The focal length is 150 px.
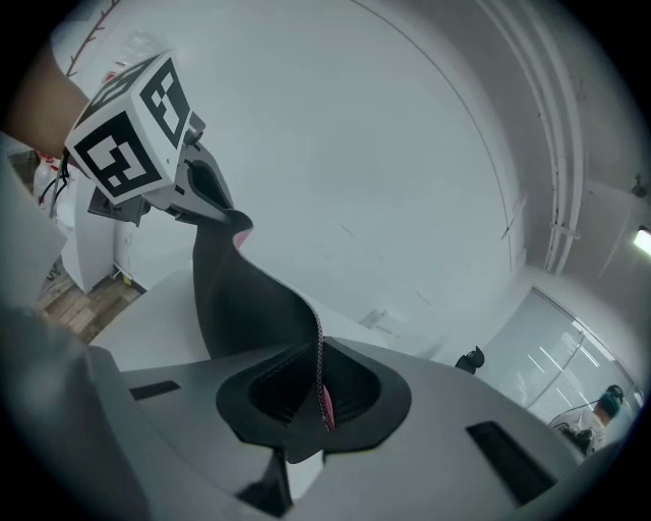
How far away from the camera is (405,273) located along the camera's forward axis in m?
0.878

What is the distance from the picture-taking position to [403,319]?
1.068 meters

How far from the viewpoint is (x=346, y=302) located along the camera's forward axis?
34.84 inches

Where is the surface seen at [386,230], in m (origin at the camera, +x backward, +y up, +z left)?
(-0.736, 0.153, -0.304)

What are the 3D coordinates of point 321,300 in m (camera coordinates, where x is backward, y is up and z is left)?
(-0.846, -0.224, 0.021)

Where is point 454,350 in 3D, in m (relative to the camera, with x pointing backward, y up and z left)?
(-1.791, -1.414, -2.022)

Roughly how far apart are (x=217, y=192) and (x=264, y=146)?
0.487 meters

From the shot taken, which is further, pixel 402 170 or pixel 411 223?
pixel 411 223

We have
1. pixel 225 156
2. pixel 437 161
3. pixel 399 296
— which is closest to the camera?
pixel 225 156

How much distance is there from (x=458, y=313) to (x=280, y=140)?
2.045m

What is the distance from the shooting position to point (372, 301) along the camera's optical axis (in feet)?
3.031

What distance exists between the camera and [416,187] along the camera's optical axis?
66.6 cm

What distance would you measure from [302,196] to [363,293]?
2.040 ft

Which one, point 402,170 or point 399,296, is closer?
point 402,170

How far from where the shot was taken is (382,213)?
695 millimetres

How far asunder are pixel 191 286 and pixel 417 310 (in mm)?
1333

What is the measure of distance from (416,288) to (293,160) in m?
1.039

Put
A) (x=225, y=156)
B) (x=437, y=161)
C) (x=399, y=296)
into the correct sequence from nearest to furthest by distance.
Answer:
(x=225, y=156), (x=437, y=161), (x=399, y=296)

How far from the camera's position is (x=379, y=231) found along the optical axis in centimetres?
73.3

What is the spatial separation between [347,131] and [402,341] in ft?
5.137

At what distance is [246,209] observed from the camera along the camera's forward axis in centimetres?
58.3

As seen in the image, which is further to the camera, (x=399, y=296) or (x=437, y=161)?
(x=399, y=296)

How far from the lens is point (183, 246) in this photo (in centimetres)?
58.3
